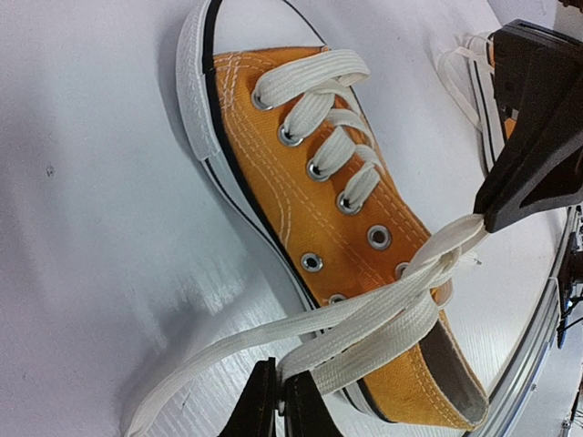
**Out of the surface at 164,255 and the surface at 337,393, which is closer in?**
the surface at 164,255

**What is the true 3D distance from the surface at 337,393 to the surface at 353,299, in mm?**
~94mm

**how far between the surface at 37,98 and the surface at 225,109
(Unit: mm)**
~93mm

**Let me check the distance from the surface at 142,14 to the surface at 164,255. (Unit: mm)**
~129mm

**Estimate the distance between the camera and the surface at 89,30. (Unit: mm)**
~119mm

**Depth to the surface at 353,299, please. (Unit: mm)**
~100mm

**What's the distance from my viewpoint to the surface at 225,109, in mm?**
~110mm

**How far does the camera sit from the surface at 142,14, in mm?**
~133mm

